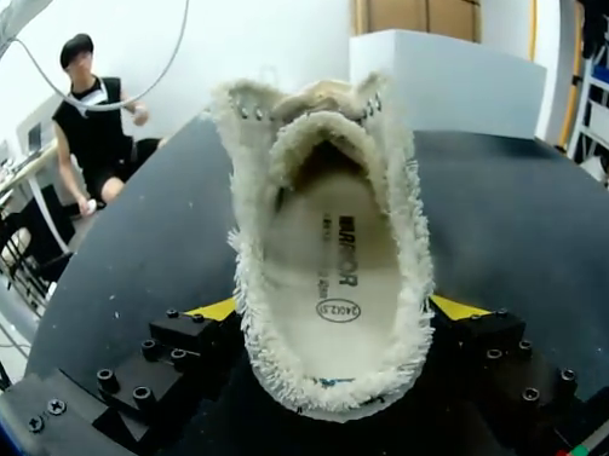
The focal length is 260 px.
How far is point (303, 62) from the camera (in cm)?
129.0
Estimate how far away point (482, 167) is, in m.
0.253
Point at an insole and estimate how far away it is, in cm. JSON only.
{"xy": [332, 273], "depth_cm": 11.1}
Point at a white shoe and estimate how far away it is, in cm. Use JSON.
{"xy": [329, 240], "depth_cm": 12.8}
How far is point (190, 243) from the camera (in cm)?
16.1
